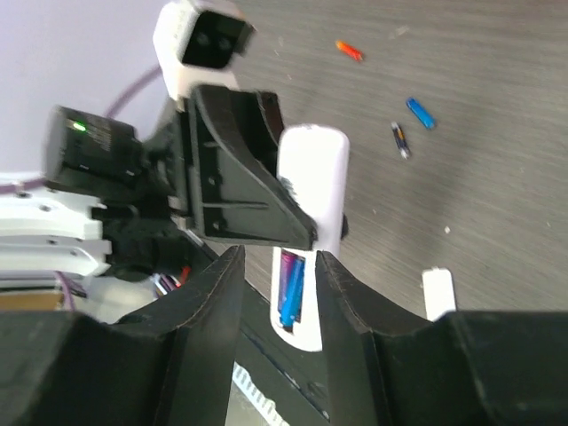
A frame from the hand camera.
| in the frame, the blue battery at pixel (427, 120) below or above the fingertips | Above. |
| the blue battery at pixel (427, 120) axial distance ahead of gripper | 0.224 m. |
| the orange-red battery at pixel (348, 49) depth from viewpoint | 0.430 m. |
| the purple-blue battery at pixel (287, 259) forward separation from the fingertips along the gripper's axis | 0.033 m. |
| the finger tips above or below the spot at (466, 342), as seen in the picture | Above. |
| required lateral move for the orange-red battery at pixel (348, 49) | Right. |
